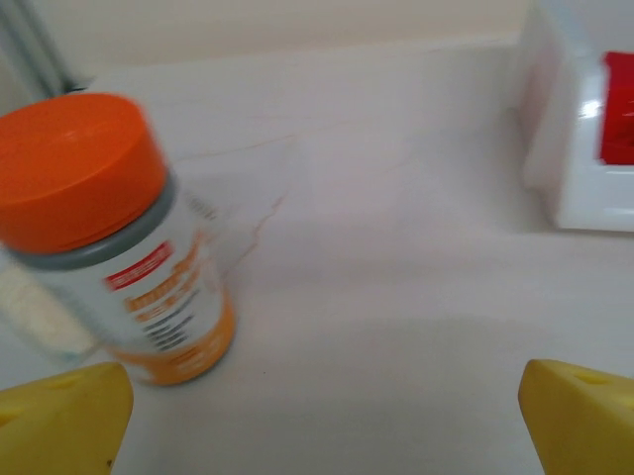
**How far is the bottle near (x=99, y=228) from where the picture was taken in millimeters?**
103 millimetres.

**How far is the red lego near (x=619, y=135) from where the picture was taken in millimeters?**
220 millimetres.

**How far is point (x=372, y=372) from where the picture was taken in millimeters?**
166 millimetres.

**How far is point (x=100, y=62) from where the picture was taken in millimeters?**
412 millimetres.

